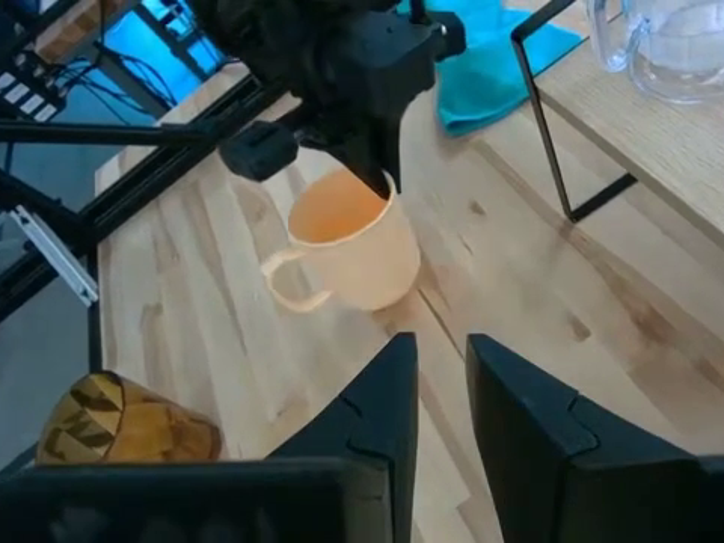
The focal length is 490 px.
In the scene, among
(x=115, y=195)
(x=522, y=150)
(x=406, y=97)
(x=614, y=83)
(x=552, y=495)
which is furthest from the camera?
(x=115, y=195)

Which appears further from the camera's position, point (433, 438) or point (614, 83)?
point (433, 438)

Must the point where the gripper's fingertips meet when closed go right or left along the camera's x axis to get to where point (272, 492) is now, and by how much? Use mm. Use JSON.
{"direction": "left", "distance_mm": 27}

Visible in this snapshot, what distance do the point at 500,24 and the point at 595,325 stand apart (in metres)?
0.353

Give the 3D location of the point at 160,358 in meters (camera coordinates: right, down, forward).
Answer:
(-0.217, 0.094, 0.553)

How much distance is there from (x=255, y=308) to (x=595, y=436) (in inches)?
18.69

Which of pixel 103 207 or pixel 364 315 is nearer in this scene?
pixel 364 315

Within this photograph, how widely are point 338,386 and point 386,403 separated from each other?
1.171 feet

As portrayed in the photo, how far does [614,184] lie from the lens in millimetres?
376

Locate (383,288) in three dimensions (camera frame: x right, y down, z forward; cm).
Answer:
(1.8, 1.4, 39.5)

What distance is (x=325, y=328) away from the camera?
1.502 ft

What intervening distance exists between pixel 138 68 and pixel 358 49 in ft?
5.294

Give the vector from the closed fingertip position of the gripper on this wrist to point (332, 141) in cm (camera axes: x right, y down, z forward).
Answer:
(-3.9, -10.3, 21.3)

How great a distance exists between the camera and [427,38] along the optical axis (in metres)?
0.271

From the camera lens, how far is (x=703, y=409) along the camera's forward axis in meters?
0.278

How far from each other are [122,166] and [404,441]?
0.853 meters

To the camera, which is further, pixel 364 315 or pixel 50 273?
pixel 50 273

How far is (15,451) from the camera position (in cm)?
205.9

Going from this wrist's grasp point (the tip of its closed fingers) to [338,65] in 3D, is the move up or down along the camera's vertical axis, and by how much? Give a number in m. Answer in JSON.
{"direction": "up", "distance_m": 0.138}

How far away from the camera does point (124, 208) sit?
2.393 ft

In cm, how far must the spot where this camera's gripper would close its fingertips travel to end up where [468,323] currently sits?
28.6

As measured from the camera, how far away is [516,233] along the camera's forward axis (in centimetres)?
40.2

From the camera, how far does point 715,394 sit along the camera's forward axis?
27.8 cm

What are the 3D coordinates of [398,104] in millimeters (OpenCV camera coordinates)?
(22, -98, 290)

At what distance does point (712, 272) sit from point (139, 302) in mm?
596

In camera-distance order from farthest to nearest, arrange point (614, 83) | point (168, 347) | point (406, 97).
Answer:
point (168, 347), point (406, 97), point (614, 83)

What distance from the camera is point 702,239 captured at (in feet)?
1.062
